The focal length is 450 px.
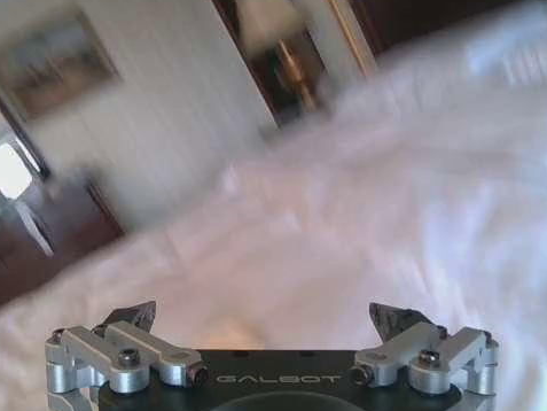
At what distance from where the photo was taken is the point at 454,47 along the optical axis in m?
1.529

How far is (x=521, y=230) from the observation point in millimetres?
517

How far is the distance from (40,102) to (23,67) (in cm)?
27.9

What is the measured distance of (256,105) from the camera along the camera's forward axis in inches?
151.74

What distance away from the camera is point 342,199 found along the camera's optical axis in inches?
33.73

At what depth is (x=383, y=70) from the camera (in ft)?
6.023

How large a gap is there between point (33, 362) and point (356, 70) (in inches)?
78.53

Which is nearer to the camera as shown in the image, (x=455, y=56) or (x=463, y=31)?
(x=455, y=56)

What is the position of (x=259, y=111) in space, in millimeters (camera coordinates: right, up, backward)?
(-121, 804, -3869)

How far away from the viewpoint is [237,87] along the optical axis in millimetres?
3783

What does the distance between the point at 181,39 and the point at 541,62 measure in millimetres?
3088

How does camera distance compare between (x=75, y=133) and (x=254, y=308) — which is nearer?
(x=254, y=308)

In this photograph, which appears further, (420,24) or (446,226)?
(420,24)

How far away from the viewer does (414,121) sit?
0.963m

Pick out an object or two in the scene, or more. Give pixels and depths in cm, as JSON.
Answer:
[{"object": "white bed", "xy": [453, 180], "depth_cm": 66.1}]

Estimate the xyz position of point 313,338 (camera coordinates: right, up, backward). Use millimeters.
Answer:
(51, -170, -579)

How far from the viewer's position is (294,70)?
2.527m

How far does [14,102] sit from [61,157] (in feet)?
1.688
